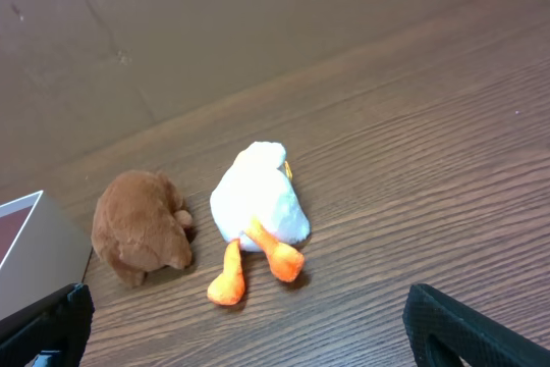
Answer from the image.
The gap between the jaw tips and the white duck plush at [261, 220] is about 176 mm.
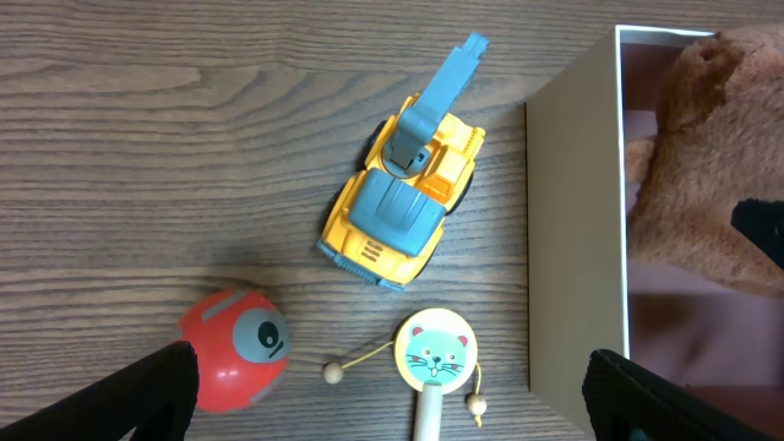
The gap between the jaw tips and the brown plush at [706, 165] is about 161 mm.
